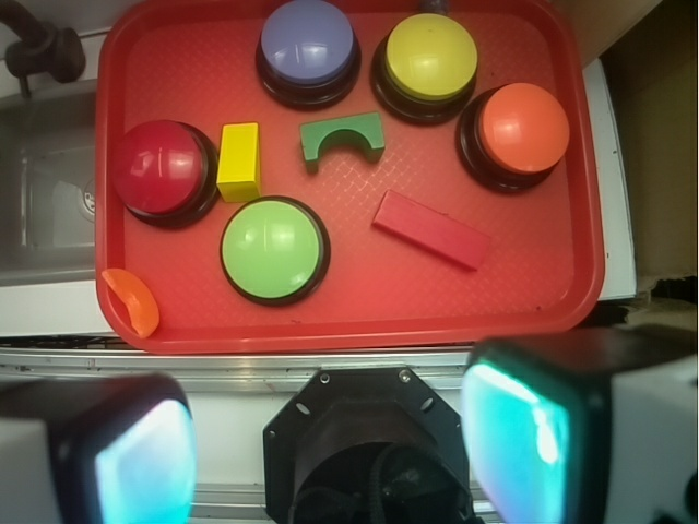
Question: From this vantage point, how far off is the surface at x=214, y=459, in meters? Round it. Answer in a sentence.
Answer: Looking through the camera, the surface at x=214, y=459 is about 0.28 m away.

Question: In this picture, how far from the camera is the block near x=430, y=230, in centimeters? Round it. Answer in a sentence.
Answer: From the viewpoint of this photo, the block near x=430, y=230 is 28 cm away.

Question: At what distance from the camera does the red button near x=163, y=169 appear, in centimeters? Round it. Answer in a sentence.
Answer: The depth of the red button near x=163, y=169 is 26 cm.

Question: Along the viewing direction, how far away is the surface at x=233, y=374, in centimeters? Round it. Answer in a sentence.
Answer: The range from the camera to the surface at x=233, y=374 is 28 cm.

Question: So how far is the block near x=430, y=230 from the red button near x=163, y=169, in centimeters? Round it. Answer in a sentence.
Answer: The block near x=430, y=230 and the red button near x=163, y=169 are 21 cm apart.

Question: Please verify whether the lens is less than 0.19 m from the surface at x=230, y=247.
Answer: no

